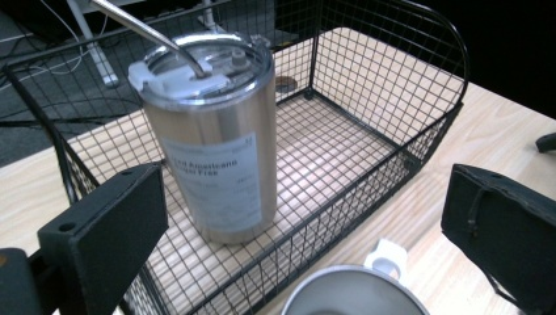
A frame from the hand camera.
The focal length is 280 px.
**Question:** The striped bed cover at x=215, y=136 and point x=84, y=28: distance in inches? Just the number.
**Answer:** No striped bed cover visible

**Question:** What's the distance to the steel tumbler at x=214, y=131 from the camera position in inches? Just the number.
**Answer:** 6.3

